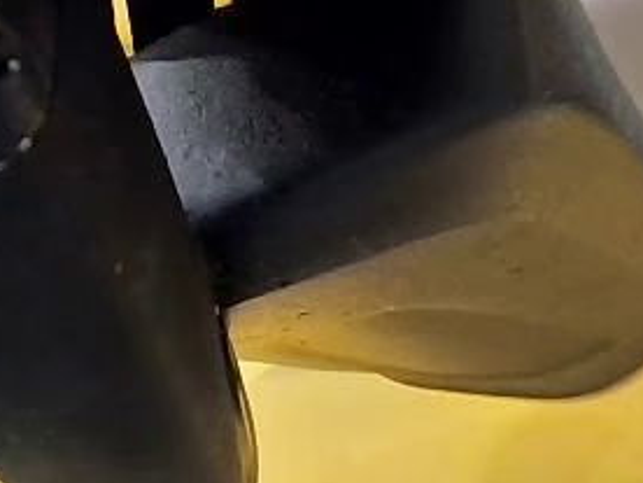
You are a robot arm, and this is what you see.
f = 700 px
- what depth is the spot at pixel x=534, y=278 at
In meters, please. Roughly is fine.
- The depth is 0.11 m.
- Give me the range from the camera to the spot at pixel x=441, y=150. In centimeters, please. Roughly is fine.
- Its depth is about 9 cm.
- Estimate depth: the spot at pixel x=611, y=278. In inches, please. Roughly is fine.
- Maybe 5 in.
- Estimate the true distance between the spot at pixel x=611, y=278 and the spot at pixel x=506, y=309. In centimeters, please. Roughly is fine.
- Best guess: 2 cm.
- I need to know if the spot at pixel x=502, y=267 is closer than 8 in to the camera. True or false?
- True.
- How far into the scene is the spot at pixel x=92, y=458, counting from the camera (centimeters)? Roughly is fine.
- 8 cm from the camera.
